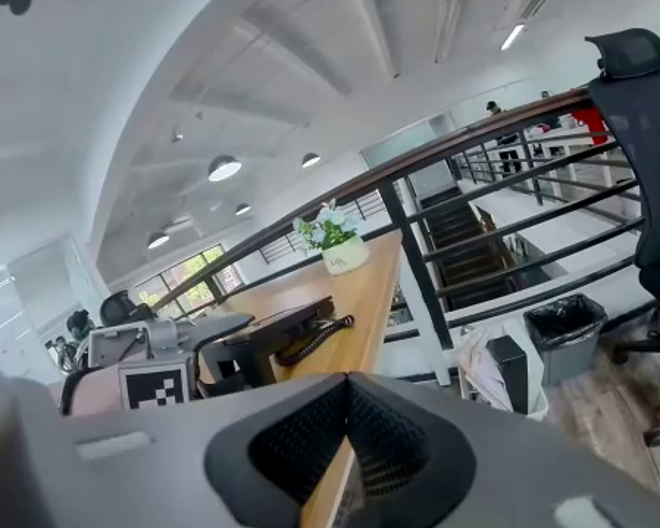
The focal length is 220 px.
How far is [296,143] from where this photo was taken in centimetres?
608.6

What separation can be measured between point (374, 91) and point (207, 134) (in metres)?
4.04

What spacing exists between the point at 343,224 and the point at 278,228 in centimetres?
56.5

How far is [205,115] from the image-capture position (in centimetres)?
315.2

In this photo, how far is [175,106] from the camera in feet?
8.43

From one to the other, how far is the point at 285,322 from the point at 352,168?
22.491 feet

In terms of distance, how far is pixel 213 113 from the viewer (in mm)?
3246

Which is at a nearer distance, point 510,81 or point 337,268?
point 337,268

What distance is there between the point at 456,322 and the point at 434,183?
5.75 meters

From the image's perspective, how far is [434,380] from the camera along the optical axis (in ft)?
3.04

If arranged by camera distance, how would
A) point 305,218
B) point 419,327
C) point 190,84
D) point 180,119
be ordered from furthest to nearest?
point 180,119 → point 190,84 → point 305,218 → point 419,327

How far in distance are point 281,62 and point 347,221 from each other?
421.9cm

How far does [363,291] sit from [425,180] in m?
6.25

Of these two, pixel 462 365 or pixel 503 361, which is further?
pixel 462 365

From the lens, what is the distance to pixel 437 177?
5.52m

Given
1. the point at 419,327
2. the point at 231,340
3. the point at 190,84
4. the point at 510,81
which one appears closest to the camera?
the point at 231,340

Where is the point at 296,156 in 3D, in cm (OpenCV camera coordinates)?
(-105.4, -322.4, 634.2)

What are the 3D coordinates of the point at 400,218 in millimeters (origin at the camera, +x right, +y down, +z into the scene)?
(273, -178, 830)

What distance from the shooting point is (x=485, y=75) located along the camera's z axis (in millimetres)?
3780

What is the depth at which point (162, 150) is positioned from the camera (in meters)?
3.21

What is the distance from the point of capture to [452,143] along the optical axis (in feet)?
2.09

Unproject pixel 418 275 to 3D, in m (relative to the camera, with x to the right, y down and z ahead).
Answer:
(0.362, 0.049, 0.874)

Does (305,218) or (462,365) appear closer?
(462,365)
